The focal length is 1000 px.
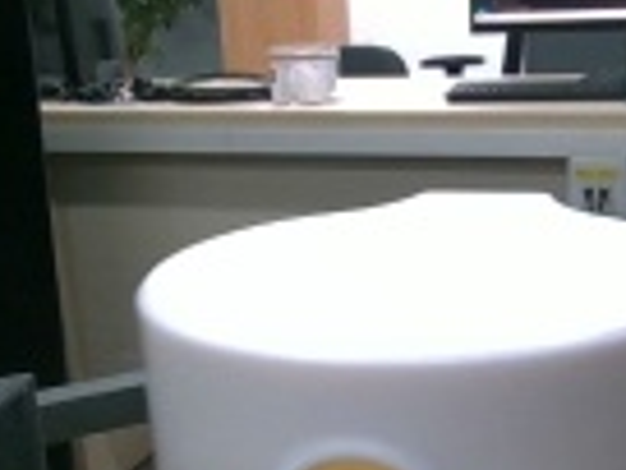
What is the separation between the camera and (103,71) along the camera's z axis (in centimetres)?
203.1

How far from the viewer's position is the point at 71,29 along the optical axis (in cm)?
199.7

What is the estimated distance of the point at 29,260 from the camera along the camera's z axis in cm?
139.4

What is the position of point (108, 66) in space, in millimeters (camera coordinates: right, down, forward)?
(-383, -316, 2037)

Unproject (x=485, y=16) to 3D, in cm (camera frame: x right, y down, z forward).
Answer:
(31.1, -38.5, 180.3)

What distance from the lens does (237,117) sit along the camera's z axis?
161.4cm

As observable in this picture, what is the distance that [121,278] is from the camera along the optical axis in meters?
1.787

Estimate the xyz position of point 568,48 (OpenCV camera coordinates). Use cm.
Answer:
(49.4, -35.7, 192.5)

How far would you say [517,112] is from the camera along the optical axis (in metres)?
1.478

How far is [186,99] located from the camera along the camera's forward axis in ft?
5.924

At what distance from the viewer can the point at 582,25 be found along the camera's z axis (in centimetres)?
173.4

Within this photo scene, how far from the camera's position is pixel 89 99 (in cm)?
190.9
